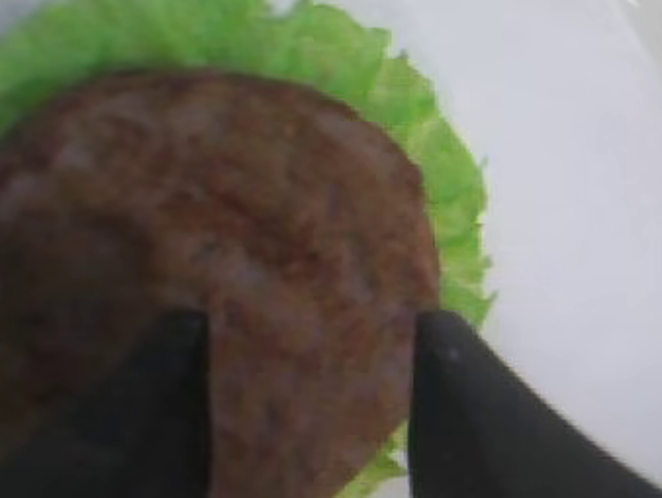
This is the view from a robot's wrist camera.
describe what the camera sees A brown patty sits on a green lettuce leaf over a white surface, with two dark gripper fingers reaching in from the bottom.
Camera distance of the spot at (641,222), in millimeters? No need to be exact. 243 millimeters
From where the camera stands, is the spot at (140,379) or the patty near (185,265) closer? the spot at (140,379)
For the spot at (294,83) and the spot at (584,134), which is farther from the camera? the spot at (584,134)
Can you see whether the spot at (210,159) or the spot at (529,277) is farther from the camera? the spot at (529,277)
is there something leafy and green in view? Yes, there is.
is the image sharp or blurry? Blurry and low-res.
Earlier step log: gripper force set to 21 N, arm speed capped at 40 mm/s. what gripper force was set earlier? The gripper force was set to 21 N.
